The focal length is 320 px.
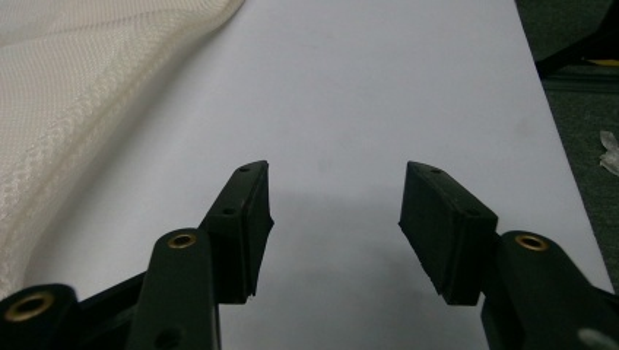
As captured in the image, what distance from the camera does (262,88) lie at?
0.643 ft

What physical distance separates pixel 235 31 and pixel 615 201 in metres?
1.090

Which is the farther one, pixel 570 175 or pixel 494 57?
pixel 494 57

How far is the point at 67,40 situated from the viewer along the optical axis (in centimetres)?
21.7

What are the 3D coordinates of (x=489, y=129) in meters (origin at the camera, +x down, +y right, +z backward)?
(-0.023, 0.090, -0.156)

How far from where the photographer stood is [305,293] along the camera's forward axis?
0.121m

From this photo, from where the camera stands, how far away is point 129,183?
0.542ft

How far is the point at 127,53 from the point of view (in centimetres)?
19.2

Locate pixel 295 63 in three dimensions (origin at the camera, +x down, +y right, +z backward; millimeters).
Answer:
(-74, -8, -207)

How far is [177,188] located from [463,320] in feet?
0.448

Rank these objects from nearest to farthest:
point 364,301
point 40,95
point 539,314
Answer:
point 539,314 → point 364,301 → point 40,95

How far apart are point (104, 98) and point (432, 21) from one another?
0.693 ft

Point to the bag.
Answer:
(79, 94)

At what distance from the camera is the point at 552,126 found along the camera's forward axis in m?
0.152

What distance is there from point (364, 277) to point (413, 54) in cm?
14.4

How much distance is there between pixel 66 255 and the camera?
0.145 meters

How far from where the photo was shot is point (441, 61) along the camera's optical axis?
18.9cm

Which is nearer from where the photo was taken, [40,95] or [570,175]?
[570,175]
